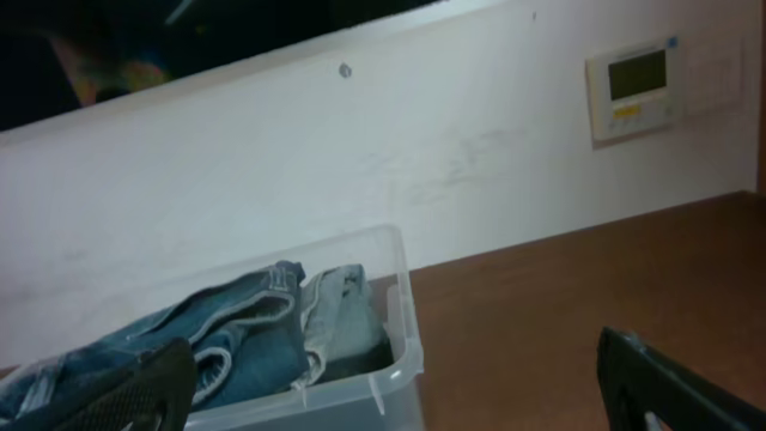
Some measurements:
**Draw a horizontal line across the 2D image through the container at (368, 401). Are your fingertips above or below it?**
above

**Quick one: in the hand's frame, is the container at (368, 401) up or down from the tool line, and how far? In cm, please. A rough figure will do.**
down by 13 centimeters

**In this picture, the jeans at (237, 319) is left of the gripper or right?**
left

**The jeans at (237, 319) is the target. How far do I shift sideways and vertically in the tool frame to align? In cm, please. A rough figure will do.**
left by 11 centimeters; down by 12 centimeters

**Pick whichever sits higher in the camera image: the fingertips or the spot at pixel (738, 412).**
the fingertips

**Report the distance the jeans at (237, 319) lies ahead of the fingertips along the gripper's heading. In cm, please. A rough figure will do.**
about 16 centimeters

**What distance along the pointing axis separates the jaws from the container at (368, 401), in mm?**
about 98 millimeters

